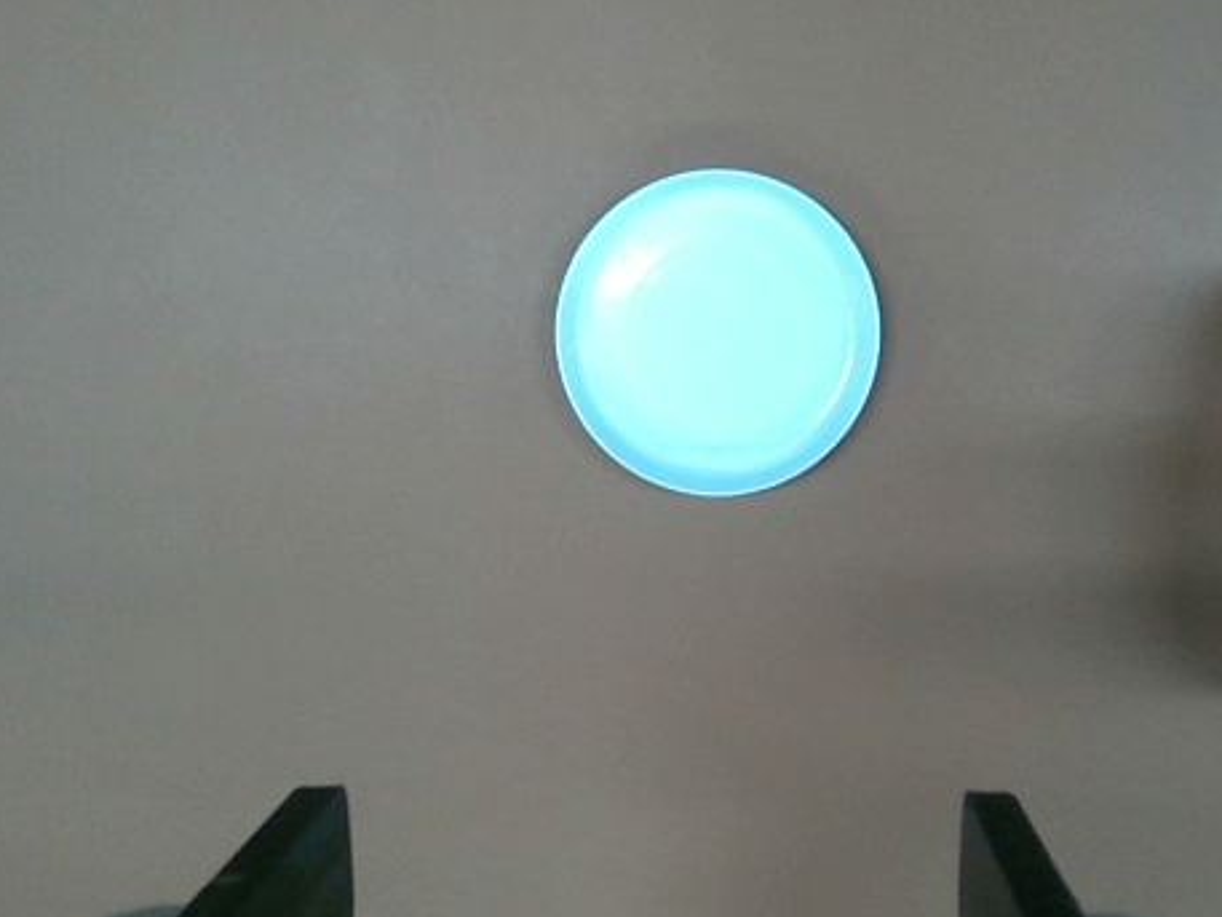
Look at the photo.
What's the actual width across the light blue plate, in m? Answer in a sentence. The light blue plate has a width of 0.185 m.
